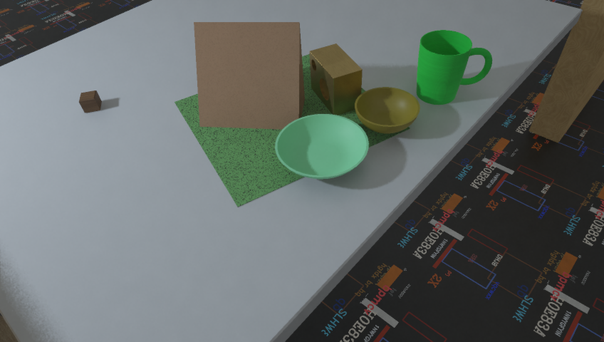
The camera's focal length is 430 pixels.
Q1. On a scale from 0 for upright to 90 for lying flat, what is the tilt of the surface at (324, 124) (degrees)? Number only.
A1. 42

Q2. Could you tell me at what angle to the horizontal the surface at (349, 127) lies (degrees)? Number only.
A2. 55

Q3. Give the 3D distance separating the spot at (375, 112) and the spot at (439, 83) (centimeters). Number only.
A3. 10.1

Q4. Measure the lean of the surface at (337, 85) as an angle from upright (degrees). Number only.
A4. 0

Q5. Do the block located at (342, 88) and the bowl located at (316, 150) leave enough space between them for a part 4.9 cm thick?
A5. no

